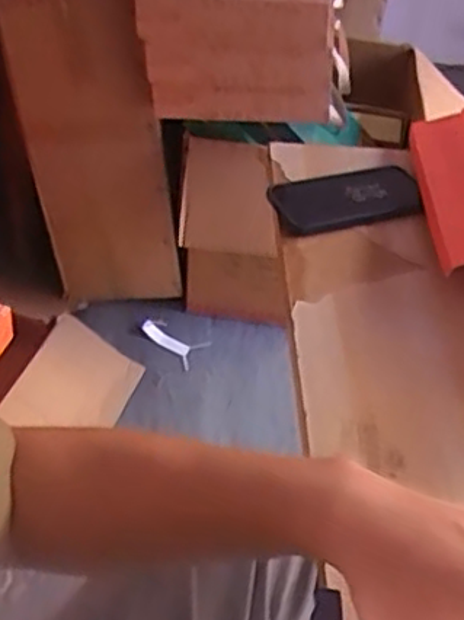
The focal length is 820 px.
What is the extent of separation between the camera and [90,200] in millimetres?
1714

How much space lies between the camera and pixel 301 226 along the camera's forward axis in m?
0.81

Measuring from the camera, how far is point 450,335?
0.71 meters

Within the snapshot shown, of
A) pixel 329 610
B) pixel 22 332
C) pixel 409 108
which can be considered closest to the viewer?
pixel 329 610

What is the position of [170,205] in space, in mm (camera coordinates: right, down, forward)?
(-124, -212, 1660)

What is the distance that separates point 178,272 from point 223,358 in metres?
0.21

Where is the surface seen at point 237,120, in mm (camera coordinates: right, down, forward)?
(10, -356, 1514)

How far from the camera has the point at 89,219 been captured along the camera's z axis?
1.76 m

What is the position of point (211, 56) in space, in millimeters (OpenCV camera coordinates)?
(-36, -441, 1398)

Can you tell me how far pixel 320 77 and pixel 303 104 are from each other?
6.4 cm

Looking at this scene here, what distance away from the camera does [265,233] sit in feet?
5.14

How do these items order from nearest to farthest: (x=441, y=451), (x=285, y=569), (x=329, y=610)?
(x=329, y=610) < (x=441, y=451) < (x=285, y=569)

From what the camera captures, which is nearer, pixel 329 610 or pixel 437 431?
pixel 329 610

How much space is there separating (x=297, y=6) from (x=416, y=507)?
1.06 m

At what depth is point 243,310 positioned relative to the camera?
1819 millimetres

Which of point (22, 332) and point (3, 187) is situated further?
point (3, 187)

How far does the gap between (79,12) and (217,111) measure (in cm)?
29.5

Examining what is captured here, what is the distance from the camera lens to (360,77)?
1.91 metres

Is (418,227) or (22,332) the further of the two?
(22,332)

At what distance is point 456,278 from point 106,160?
1030 mm

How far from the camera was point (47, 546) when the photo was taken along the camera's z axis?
0.53m

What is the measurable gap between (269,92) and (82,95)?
36.0 cm

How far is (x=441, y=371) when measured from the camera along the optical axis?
67.6 centimetres
